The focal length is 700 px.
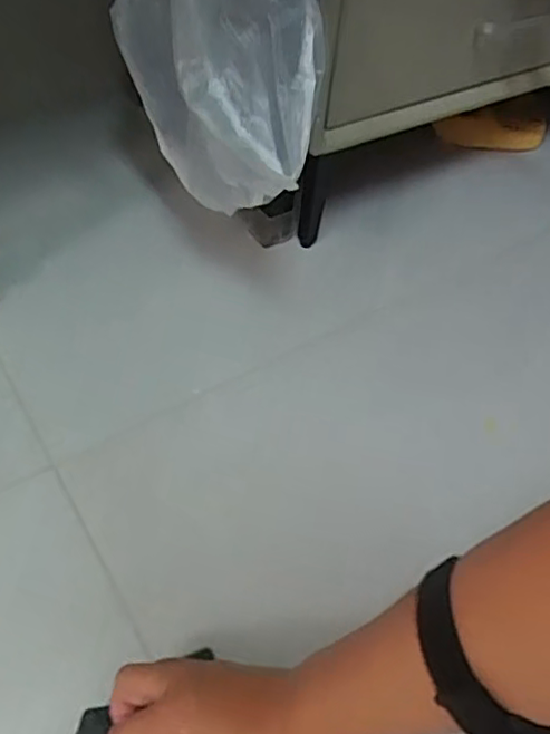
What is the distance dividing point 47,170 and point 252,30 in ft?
1.336

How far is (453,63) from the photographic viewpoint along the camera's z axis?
0.781 metres

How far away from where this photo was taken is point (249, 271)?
2.532ft

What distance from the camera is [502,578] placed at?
11.72 inches

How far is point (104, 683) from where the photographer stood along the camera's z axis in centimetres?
48.3

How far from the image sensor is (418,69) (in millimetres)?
786

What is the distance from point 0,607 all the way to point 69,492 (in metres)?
0.098

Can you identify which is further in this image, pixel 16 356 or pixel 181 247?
pixel 181 247

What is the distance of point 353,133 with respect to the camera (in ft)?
2.335

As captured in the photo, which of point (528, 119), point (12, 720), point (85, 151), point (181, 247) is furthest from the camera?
point (528, 119)

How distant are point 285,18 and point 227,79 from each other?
65 mm

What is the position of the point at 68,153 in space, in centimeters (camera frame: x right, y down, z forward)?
(-25.6, -26.6, 84.6)

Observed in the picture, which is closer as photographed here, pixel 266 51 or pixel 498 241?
pixel 266 51

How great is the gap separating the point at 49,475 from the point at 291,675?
0.276 meters

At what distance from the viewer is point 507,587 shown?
0.296m

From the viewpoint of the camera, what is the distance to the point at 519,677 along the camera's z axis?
0.298m

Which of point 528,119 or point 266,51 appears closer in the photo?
point 266,51

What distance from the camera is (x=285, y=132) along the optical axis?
0.560m

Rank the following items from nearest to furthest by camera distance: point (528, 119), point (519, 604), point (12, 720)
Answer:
point (519, 604)
point (12, 720)
point (528, 119)

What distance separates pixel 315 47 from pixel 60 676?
0.504 meters

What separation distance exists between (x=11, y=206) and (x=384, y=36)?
47.0 cm

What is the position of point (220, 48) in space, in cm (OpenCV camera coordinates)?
(-4.3, -25.3, 53.6)

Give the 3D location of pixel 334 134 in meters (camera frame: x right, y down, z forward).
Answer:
(0.060, -0.238, 0.700)
